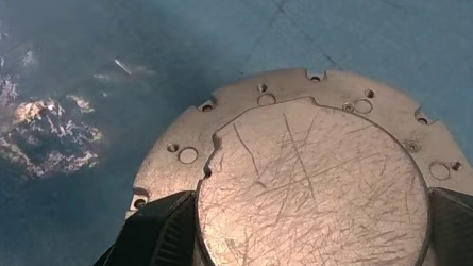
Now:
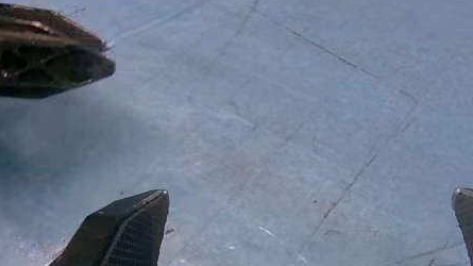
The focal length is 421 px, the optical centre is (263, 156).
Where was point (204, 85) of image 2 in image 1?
hidden
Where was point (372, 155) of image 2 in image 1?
out of view
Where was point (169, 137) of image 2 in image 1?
hidden
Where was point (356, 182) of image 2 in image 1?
out of view
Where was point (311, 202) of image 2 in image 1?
out of view
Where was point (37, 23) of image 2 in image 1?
moved
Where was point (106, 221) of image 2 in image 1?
on the gripper
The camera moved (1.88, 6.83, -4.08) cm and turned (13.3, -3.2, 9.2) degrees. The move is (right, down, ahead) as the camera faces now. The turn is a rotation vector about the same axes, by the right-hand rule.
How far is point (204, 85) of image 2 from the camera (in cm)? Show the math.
In image 1: hidden, so can't triangulate
Estimated depth ≈ 22.5 cm
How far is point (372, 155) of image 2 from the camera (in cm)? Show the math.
In image 1: out of view, so can't triangulate
Estimated depth ≈ 17.6 cm
